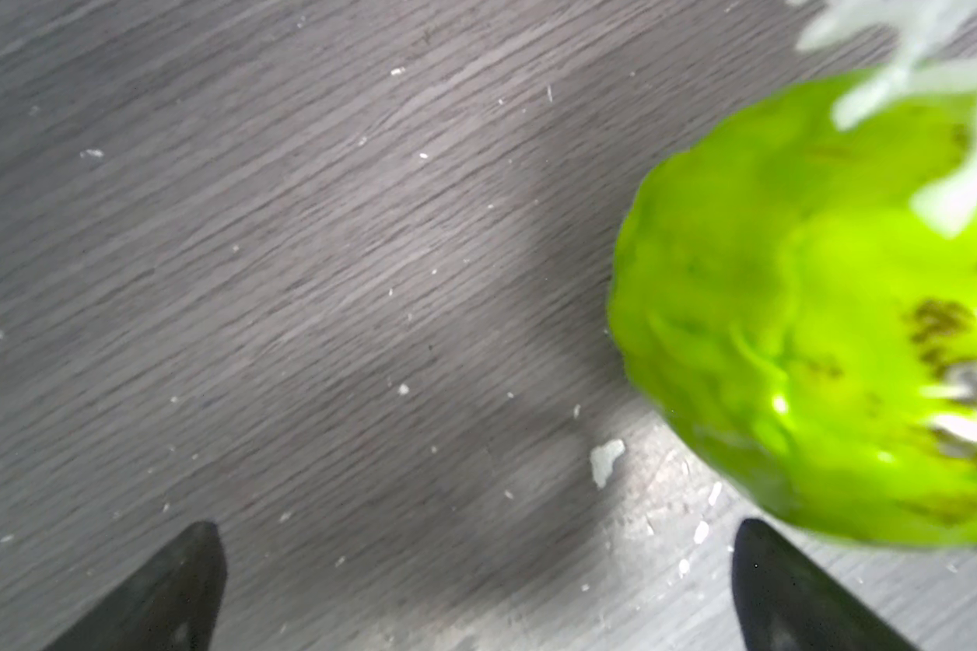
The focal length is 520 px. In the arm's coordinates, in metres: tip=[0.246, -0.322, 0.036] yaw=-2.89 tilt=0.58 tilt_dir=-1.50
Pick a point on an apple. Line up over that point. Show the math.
Apple: at (838, 326)
Going straight down, the gripper lands at: (456, 511)
Offset right in the image ≈ 0.038 m
Offset up in the image ≈ 0.039 m
Image right, in the arm's axes = (cos(yaw), sin(yaw)) = (cos(-2.89), sin(-2.89)) = (-0.969, -0.249)
Image up, in the arm's axes = (-sin(yaw), cos(yaw)) = (0.249, -0.969)
Move = offset right * image right + offset up * image up = 0.038 * (-0.969, -0.249) + 0.039 * (0.249, -0.969) = (-0.027, -0.047) m
Goal = tip + move = (0.246, -0.322) + (-0.027, -0.047) = (0.219, -0.369) m
Distance to move = sqrt((-0.027)^2 + (-0.047)^2) = 0.054 m
Lined up to begin with (within 0.02 m)? 0.054 >= 0.02, so no
